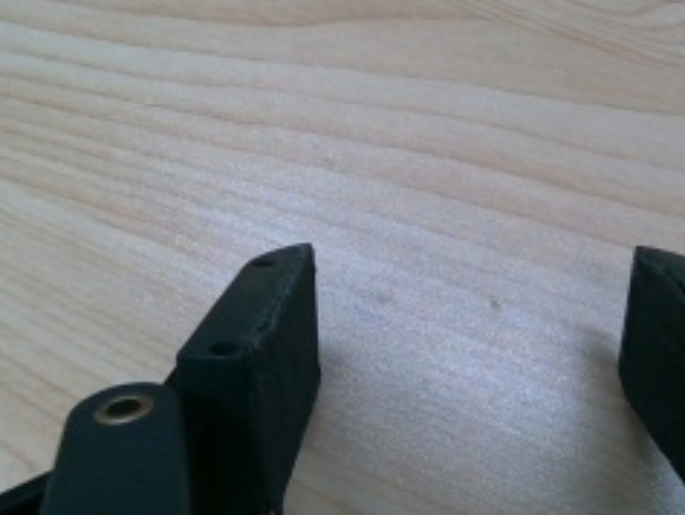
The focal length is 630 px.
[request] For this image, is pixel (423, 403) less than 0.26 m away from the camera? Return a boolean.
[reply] true
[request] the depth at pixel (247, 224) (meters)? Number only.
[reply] 0.126
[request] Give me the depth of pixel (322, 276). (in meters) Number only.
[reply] 0.118
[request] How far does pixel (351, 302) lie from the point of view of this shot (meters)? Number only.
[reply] 0.115
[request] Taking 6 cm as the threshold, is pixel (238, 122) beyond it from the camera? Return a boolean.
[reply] true
